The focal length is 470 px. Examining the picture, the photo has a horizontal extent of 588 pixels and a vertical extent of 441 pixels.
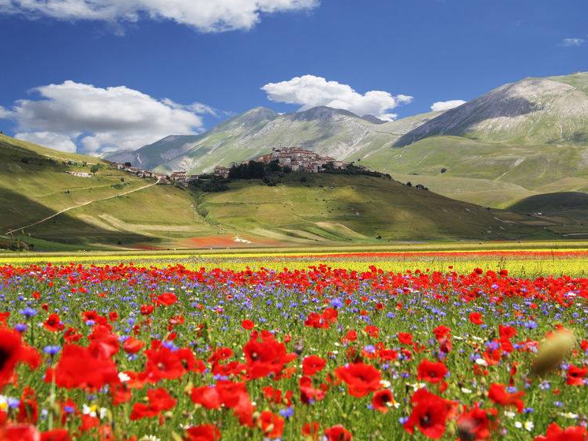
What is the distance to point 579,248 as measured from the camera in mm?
60526

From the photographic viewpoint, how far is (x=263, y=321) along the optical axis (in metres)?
9.79

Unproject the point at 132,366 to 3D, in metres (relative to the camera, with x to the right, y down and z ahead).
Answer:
(-2.16, 1.96, 6.30)

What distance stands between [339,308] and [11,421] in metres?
9.88

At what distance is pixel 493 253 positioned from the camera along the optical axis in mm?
47632

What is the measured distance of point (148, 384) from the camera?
554 cm

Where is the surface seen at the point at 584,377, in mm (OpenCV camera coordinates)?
(3654, 1980, 6069)

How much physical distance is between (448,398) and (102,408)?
3.81m

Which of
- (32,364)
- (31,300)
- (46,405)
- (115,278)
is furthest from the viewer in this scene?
(115,278)

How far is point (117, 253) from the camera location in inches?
2635

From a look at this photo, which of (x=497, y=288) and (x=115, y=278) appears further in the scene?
(x=115, y=278)

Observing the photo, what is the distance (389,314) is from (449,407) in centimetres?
887

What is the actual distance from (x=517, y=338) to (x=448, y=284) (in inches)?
322

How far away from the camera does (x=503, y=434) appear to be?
426cm

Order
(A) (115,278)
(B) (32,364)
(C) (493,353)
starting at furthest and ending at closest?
(A) (115,278) → (C) (493,353) → (B) (32,364)

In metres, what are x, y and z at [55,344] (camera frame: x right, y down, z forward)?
(-3.31, 1.72, 6.50)

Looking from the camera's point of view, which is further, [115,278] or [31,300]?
[115,278]

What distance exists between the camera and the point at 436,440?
395cm

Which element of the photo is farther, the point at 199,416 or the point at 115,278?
the point at 115,278

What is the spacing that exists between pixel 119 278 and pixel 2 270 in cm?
470

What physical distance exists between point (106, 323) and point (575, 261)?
132 feet

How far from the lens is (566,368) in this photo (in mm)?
6345

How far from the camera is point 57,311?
35.0 feet
